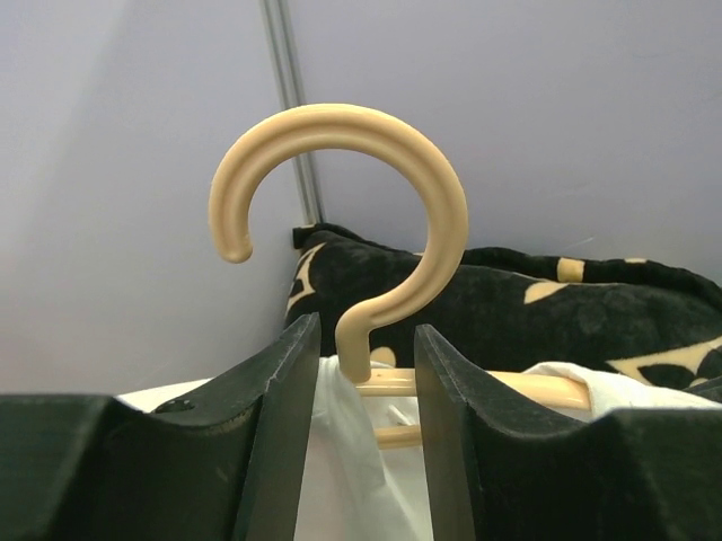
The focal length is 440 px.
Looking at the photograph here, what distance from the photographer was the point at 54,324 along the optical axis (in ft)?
1.63

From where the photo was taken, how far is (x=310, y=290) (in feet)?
2.21

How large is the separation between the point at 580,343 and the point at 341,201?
47.8cm

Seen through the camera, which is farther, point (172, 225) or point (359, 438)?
point (172, 225)

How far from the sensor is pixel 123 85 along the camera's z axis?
0.52m

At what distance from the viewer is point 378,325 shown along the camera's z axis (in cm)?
12.8

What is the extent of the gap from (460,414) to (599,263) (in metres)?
0.53

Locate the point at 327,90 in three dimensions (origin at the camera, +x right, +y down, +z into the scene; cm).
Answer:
(-6.5, -29.6, 70.7)

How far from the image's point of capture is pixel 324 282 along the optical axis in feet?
2.18

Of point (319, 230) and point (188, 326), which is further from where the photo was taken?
point (319, 230)

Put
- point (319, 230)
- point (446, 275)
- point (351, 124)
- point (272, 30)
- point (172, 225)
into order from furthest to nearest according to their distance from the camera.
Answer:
point (319, 230) > point (272, 30) > point (172, 225) > point (446, 275) > point (351, 124)

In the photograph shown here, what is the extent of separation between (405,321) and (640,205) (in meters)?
0.33

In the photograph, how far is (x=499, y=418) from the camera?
6.9 cm

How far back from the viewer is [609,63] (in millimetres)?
501

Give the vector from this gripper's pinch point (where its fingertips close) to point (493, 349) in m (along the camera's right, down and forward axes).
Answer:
(0.140, 0.065, 0.339)

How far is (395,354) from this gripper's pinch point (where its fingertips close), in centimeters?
40.6

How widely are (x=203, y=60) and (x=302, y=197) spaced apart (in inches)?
10.86

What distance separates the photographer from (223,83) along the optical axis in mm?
637

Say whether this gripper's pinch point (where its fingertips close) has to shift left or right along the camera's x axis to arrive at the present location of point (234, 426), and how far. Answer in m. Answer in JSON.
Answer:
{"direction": "left", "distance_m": 0.017}

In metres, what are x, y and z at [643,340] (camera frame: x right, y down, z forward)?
(0.277, 0.067, 0.439)

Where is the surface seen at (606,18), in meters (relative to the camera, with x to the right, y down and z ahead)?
(0.266, -0.286, 0.486)

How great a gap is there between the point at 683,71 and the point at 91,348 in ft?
2.46

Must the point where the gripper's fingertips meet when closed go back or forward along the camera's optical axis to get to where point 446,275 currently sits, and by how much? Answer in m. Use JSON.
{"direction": "back", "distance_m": 0.032}

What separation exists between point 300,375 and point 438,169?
0.193 feet

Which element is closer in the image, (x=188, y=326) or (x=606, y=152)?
(x=606, y=152)

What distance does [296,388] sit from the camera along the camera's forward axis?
0.10 meters

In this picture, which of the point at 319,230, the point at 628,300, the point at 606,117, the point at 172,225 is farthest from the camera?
the point at 319,230
